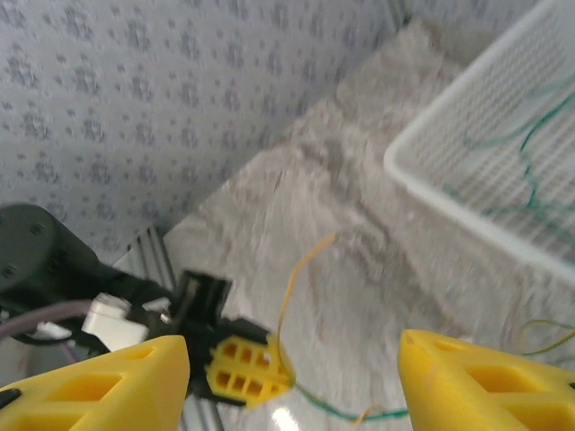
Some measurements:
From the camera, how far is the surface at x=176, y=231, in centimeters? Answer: 73.0 cm
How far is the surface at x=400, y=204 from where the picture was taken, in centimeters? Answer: 49.7 cm
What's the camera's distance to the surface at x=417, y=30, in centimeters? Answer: 70.2 cm
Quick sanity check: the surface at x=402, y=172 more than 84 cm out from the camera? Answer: no
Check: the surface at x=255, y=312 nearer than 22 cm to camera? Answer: no
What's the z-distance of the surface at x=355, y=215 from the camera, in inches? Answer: 20.7 in
